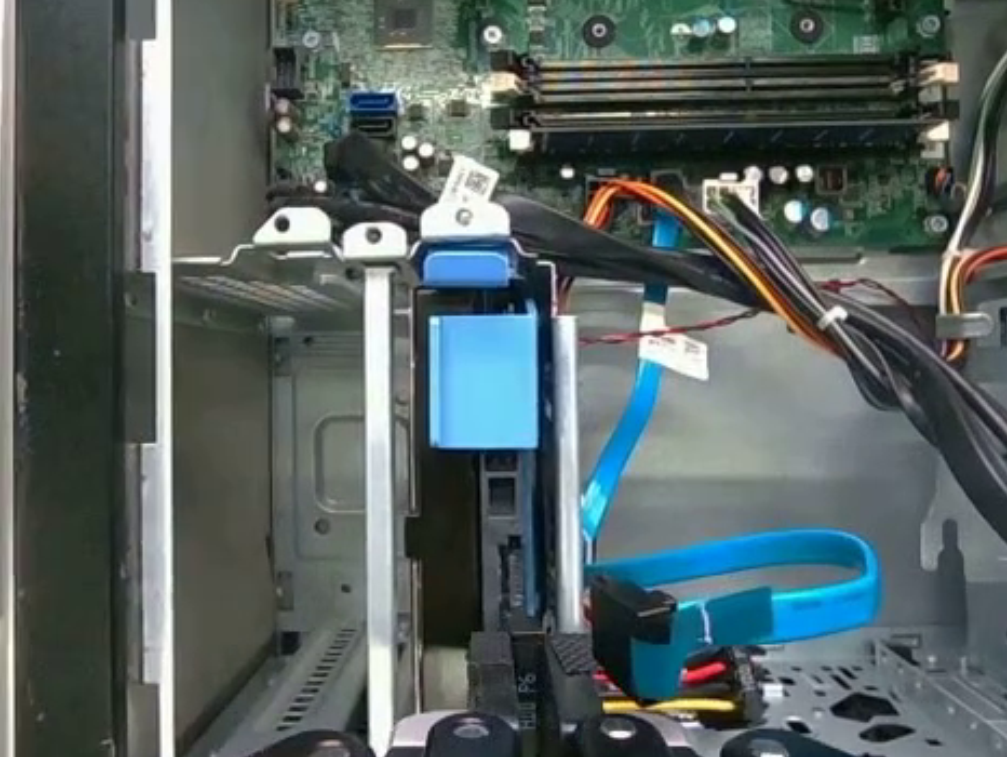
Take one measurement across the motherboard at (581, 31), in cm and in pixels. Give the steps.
True span ≈ 24.3 cm
Edges: (275, 31), (947, 31)
Span in pixels = 947 − 275 = 672 px
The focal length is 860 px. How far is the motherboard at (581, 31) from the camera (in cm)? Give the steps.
Distance = focal length × true span / span in pixels = 860 × 24.3 / 672 = 31.1 cm
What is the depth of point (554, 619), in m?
0.18
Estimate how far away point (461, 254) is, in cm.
16.5
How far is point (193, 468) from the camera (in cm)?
23.8
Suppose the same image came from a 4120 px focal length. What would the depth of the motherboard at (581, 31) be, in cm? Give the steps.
Distance = focal length × true span / span in pixels = 4120 × 24.3 / 672 = 149.0 cm
